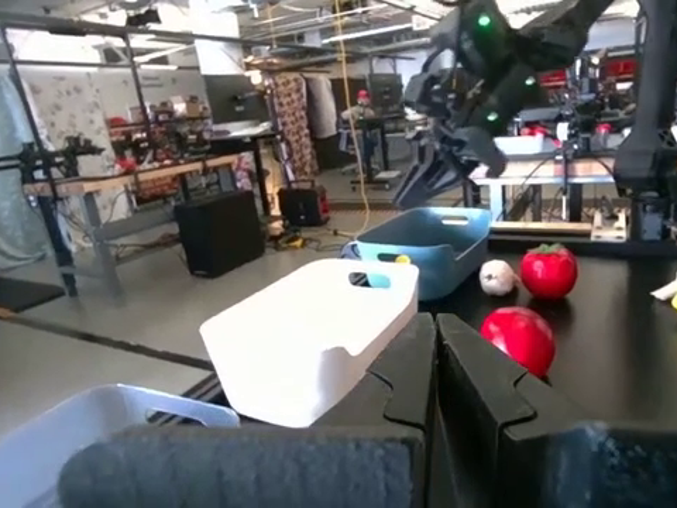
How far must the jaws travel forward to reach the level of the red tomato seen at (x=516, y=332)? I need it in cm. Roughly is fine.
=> 25
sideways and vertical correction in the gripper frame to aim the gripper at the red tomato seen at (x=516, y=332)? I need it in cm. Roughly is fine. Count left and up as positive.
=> -9, -14
